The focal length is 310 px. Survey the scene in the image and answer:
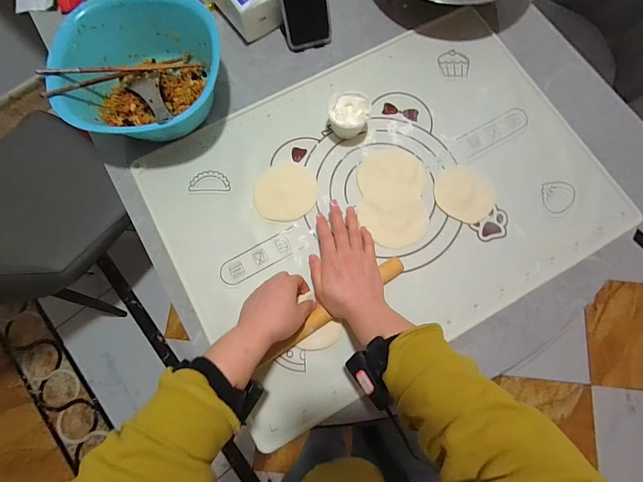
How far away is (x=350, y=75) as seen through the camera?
57.6 centimetres

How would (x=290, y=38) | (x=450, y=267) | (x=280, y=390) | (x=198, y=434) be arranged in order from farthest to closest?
1. (x=290, y=38)
2. (x=450, y=267)
3. (x=280, y=390)
4. (x=198, y=434)

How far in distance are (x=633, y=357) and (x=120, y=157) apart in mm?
1909

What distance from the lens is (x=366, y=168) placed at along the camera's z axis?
1.732 ft

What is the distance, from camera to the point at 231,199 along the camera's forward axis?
0.519 m

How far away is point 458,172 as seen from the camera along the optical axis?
538 mm

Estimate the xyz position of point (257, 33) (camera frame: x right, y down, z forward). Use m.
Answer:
(-0.117, -0.383, 0.580)

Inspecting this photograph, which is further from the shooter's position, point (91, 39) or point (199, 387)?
point (91, 39)

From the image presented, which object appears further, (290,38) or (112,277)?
(112,277)

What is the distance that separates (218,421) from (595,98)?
782mm

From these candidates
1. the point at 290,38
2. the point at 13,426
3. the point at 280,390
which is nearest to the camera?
the point at 280,390

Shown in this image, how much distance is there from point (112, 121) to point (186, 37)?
0.198 meters

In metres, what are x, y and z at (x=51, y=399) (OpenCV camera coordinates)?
(-1.011, 0.594, 1.179)

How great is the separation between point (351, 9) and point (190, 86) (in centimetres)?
35.0

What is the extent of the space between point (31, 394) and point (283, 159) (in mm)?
1398

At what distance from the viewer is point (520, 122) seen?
0.560 metres

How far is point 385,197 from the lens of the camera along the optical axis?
1.698 feet

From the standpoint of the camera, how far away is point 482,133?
1.822 ft

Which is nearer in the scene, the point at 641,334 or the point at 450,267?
the point at 450,267

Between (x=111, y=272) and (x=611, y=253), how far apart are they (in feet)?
5.048

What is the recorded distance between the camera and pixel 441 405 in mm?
275

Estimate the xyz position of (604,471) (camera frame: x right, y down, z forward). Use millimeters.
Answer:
(1097, 892, 1218)

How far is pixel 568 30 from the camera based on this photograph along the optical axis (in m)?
1.015
